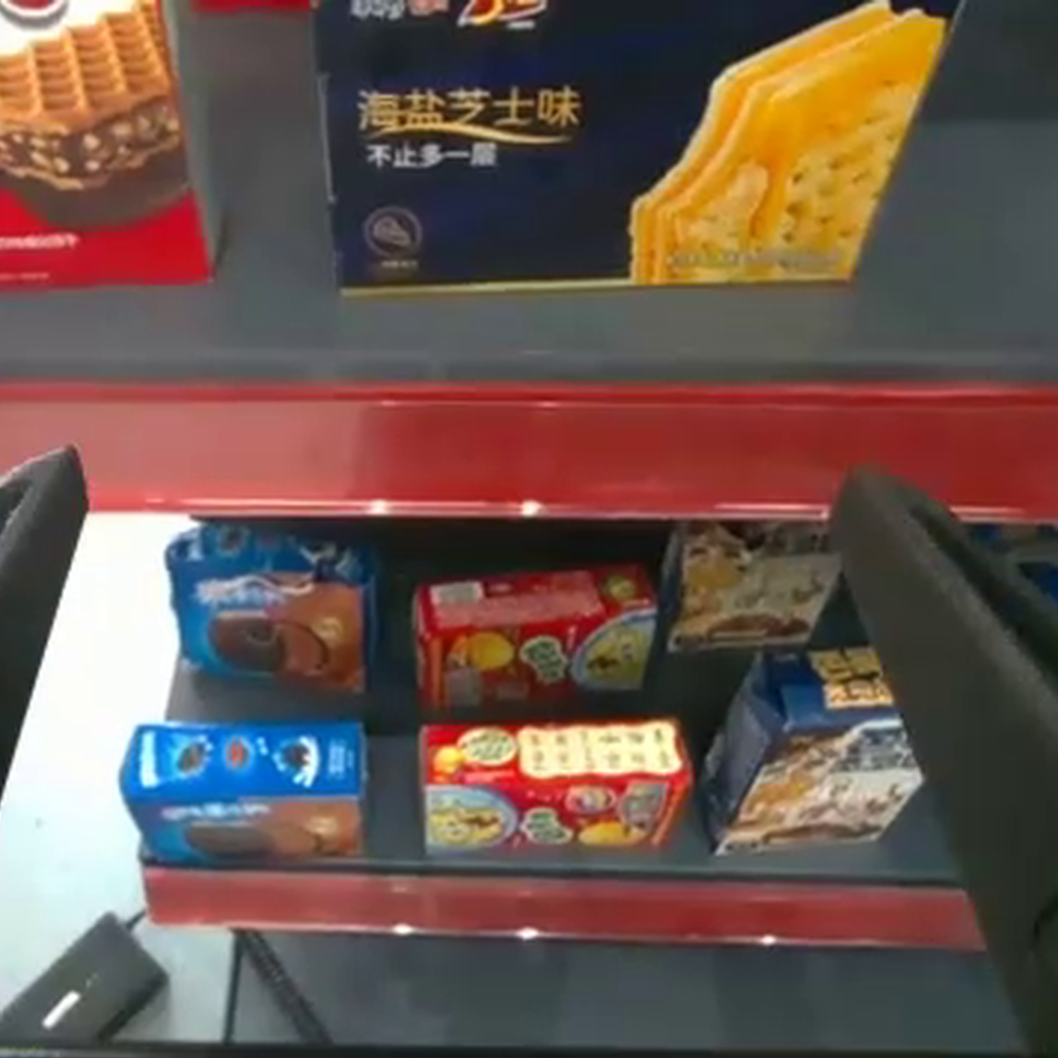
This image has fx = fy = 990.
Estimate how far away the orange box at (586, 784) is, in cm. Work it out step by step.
Actual size ≈ 14.7 cm
Opposite edges: (426, 789), (691, 782)
Size in pixels = √((691 − 426)² + (789 − 782)²) = 265 px
Depth = focal length × actual size / size in pixels = 990 × 14.7 / 265 = 54.9 cm
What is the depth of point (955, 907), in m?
0.58
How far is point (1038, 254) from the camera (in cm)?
31.7
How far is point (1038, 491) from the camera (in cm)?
29.3
